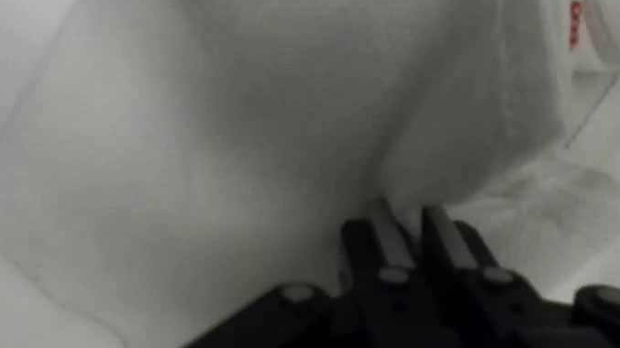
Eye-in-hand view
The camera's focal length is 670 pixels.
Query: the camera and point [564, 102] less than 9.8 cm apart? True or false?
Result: false
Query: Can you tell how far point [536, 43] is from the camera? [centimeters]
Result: 15.3
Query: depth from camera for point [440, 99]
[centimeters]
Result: 15.8
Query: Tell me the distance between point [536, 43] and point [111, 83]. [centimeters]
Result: 10.0
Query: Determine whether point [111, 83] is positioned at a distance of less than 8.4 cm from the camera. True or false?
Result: false
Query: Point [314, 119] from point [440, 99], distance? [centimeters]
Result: 3.0
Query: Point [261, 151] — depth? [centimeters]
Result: 16.6
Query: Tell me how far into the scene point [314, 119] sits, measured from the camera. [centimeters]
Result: 16.2
